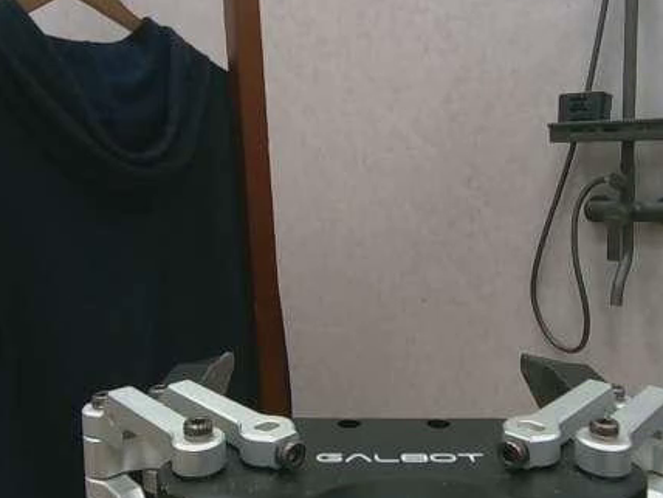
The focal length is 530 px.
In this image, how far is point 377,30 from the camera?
136.2 cm

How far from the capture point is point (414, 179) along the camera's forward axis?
1.373 metres

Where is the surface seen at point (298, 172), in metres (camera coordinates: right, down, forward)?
(-0.097, -0.231, 1.616)

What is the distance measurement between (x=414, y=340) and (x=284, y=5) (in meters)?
1.032

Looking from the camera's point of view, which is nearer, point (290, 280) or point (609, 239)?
point (609, 239)

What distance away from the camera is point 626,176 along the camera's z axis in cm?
101.5

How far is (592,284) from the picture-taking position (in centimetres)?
114.0

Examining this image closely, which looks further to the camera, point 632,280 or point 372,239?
point 372,239

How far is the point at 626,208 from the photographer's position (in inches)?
39.74

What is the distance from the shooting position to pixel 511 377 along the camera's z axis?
129.4 centimetres

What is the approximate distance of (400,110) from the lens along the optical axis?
1365mm

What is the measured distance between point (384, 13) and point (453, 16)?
0.194 m

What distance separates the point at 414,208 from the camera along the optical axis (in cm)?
138.8

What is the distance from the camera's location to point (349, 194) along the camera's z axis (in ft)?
4.959

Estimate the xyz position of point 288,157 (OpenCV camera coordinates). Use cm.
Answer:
(-12.7, -28.0, 162.8)

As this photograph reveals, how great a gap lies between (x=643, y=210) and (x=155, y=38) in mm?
931

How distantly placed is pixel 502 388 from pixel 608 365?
0.270 metres

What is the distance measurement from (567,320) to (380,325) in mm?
517

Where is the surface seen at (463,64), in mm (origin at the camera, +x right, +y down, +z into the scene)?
(315, -438, 1234)

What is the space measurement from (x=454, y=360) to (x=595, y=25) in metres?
0.849
